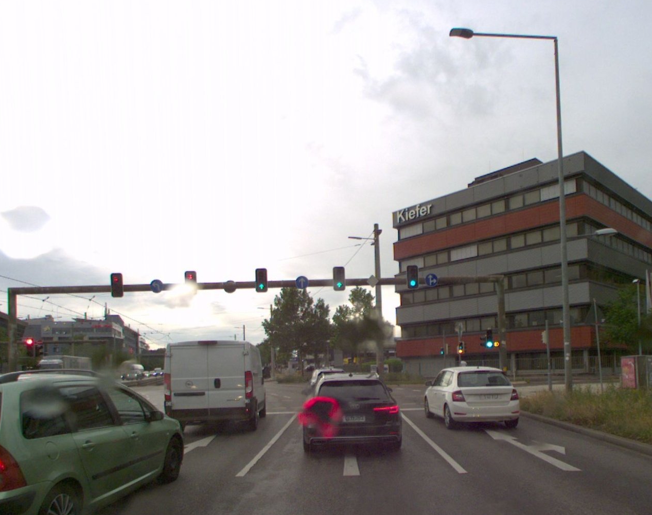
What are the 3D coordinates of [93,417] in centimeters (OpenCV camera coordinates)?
(-240, 162, 502)

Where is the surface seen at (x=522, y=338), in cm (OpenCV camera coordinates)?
(1949, 790, 4820)

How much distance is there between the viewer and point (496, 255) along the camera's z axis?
5191cm

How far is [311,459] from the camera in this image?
302 inches

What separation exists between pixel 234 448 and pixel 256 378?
280 centimetres

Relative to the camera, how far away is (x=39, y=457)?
370 centimetres

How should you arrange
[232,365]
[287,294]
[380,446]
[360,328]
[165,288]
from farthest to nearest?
[287,294] → [360,328] → [165,288] → [232,365] → [380,446]

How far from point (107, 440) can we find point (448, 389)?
8.30m

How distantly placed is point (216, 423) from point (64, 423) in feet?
26.2

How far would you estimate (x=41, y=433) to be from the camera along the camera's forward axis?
3.78 metres

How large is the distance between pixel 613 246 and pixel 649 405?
45927 mm

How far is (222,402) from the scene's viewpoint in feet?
36.5

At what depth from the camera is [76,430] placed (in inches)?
171

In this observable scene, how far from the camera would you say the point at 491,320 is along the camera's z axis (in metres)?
51.9

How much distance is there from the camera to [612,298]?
43.4 m

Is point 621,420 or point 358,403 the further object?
point 621,420

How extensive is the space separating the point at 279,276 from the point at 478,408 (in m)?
13.5

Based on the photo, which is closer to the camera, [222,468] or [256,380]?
[222,468]

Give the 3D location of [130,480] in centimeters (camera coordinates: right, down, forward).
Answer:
(-212, 236, 513)

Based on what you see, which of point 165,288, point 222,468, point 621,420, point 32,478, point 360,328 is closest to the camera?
point 32,478

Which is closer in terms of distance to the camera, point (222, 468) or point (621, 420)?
point (222, 468)

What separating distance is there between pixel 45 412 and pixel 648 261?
217ft

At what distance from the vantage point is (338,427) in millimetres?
7784
